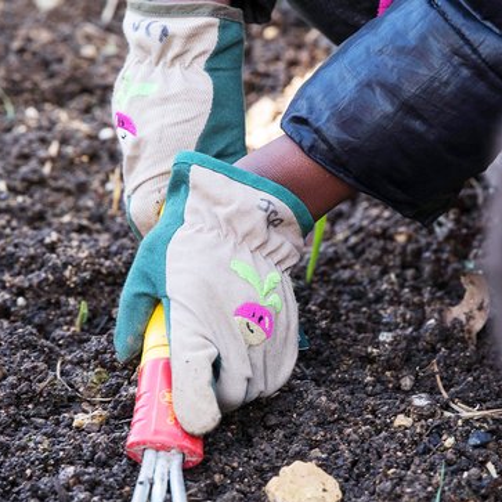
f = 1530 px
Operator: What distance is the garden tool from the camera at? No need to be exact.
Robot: About 0.78 m.
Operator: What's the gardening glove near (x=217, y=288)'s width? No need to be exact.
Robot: About 0.09 m.
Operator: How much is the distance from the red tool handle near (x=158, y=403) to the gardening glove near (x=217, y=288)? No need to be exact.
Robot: About 0.07 m.
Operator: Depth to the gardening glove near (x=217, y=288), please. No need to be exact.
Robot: About 0.81 m.
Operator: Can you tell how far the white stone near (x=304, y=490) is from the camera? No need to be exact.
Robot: About 0.78 m.
